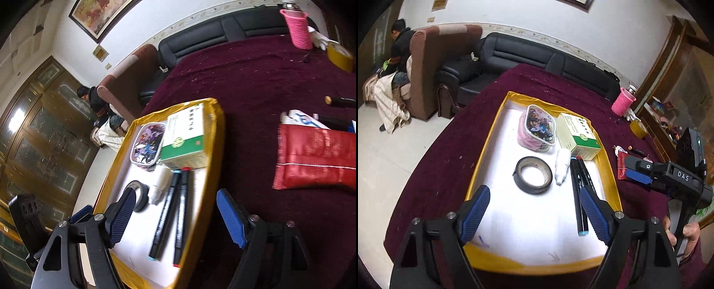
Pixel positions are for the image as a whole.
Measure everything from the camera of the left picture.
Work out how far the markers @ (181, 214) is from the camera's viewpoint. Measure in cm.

about 15.8 cm

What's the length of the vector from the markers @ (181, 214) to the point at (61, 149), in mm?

about 3151 mm

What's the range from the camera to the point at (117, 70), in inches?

about 42.7 in

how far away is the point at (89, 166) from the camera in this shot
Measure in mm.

about 2667 mm

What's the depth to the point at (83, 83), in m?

about 2.307 m

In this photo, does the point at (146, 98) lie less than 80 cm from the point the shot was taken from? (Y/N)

N

